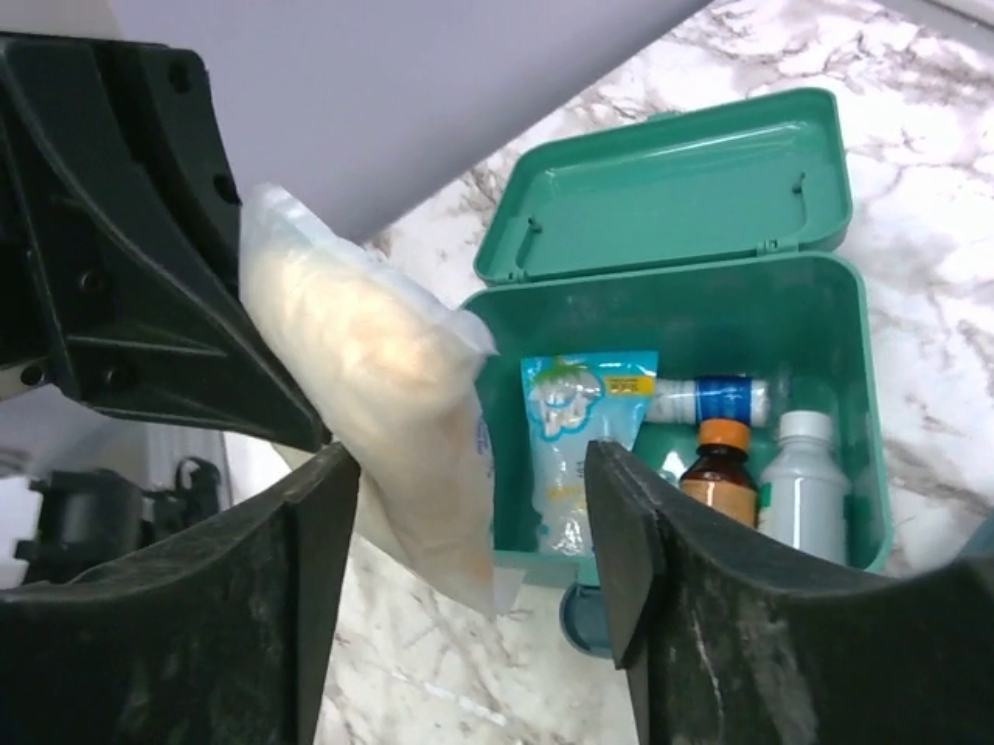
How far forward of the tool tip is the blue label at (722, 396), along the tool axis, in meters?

0.143 meters

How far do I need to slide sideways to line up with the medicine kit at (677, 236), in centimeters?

right 11.9 centimeters

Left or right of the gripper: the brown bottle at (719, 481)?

right

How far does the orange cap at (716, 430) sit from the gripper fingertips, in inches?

9.8 inches

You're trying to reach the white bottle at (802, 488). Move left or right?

right

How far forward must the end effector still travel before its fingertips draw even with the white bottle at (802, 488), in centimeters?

7.4 centimeters

